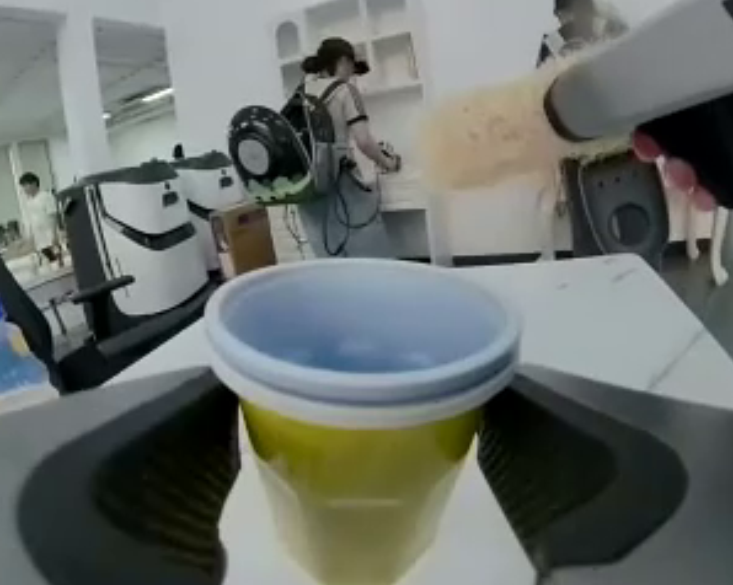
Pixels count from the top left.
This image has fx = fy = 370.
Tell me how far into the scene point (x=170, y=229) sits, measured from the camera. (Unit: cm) Close to 199cm.
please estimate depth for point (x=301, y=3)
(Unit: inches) I'd say 80in.
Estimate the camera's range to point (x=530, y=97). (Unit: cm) It's roughly 11cm from the lens.
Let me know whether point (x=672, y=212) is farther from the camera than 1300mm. Yes
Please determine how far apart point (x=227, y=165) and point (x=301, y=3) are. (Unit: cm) Around 133cm, point to point.
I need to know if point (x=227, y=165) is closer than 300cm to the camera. Yes
